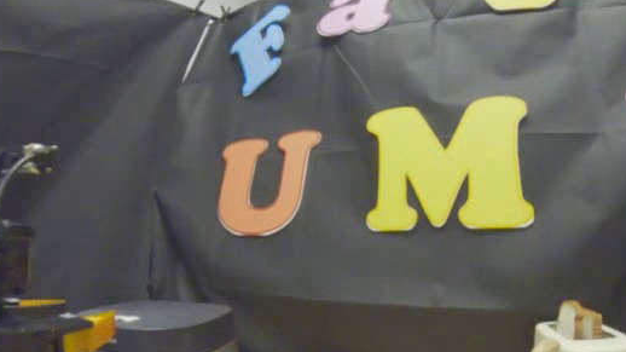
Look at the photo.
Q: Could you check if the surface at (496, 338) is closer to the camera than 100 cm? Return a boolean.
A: true
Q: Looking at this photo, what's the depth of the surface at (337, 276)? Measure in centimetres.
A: 84.3
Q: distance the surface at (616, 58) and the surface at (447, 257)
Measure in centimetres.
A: 62.0
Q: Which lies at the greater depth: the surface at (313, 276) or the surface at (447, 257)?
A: surface at (313, 276)
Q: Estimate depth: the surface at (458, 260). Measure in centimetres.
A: 70.9
